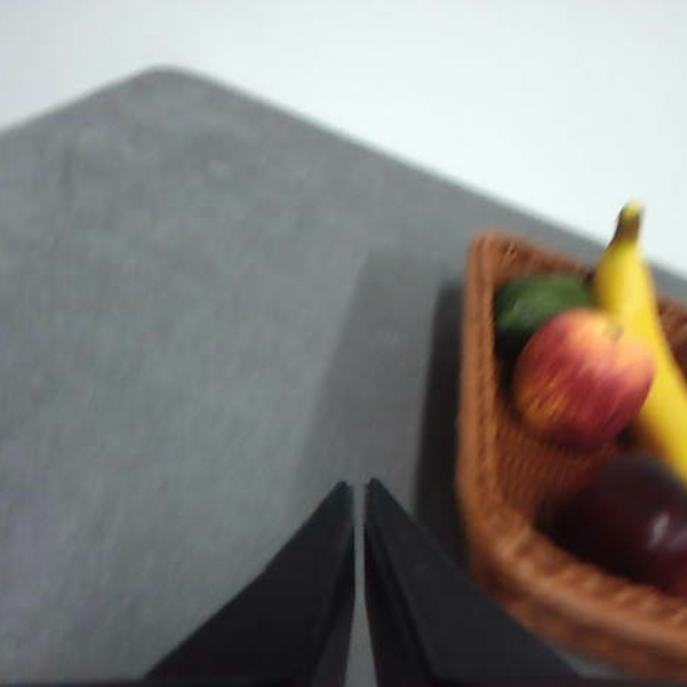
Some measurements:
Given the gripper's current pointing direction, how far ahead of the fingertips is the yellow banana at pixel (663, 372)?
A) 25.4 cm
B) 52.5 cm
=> A
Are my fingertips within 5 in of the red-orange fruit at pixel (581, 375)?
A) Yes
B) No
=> B
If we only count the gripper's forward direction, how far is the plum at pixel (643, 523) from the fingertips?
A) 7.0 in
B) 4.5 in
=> B
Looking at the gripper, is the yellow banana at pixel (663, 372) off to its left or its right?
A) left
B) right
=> B
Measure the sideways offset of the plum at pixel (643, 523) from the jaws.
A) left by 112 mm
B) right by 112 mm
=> B
